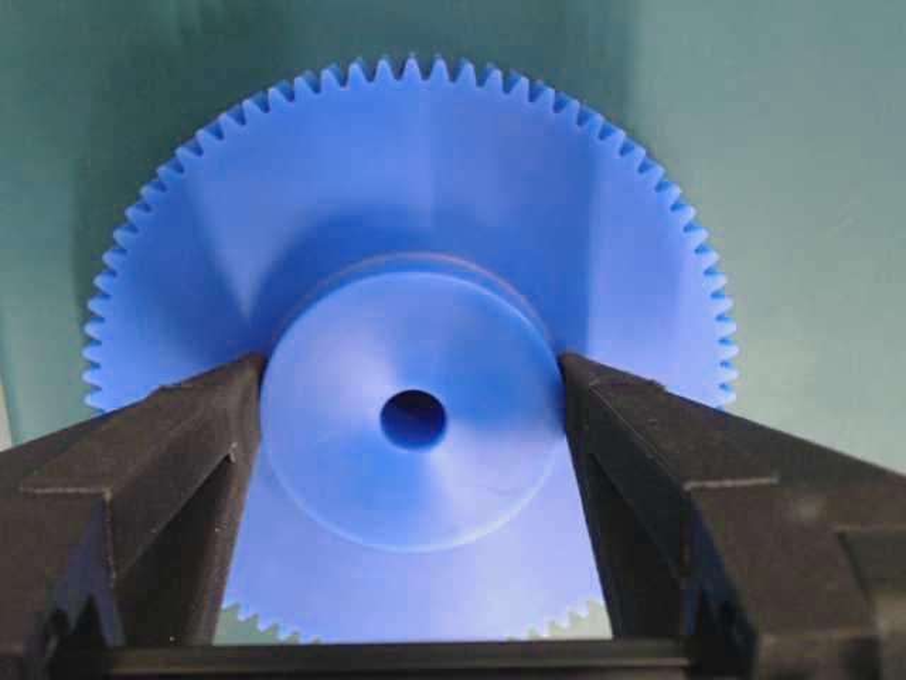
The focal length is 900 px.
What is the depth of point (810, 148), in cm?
16.7
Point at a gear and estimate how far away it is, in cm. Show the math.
Pixel: (411, 234)
Opposite edges: (249, 98), (589, 599)
Apparent size = √((589 − 249)² + (599 − 98)²) = 605 px
Real size ≈ 11.4 cm
Depth = focal length × real size ÷ apparent size = 900 × 11.4 ÷ 605 = 17.0 cm
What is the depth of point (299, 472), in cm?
16.0
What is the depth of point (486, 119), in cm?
15.1
